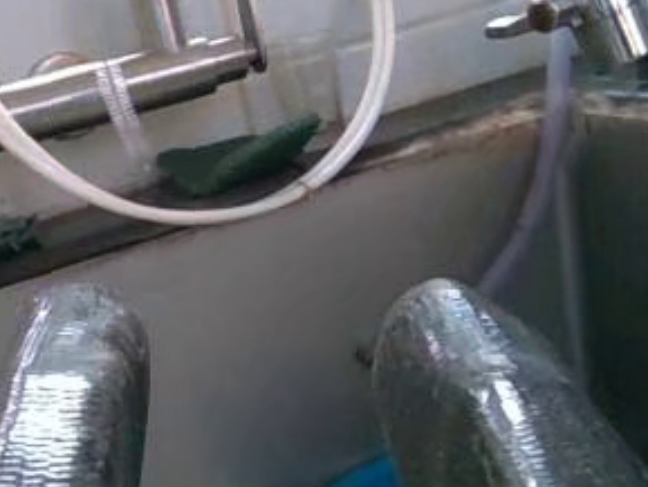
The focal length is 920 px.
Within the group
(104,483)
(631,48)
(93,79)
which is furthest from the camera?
(93,79)

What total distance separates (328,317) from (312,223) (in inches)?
2.04

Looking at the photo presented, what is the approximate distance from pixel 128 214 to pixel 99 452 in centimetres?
34.0

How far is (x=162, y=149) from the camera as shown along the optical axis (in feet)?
1.51

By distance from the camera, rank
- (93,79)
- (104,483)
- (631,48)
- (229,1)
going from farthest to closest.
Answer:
(229,1) > (93,79) > (631,48) > (104,483)

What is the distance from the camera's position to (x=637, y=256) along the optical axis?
1.542 ft

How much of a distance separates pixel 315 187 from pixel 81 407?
1.225ft

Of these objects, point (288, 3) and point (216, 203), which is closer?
point (216, 203)

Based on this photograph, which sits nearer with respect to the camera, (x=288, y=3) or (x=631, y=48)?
(x=631, y=48)

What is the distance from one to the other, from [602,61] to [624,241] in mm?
169

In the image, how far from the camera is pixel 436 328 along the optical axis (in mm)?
93

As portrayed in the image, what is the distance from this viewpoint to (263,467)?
469 mm

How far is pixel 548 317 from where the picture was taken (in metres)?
0.52

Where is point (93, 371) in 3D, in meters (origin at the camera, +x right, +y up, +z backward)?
(-0.020, -0.011, -0.075)

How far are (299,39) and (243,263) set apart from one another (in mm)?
127

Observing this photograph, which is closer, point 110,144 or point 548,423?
point 548,423

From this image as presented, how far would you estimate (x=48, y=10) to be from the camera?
44.4 cm

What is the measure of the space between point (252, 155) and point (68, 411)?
360 millimetres

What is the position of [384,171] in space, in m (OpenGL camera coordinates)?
(0.029, 0.037, -0.467)

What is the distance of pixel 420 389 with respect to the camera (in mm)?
89

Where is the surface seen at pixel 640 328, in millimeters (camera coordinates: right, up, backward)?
(162, -45, -483)

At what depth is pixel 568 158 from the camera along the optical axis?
19.42 inches

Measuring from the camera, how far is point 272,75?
0.47m
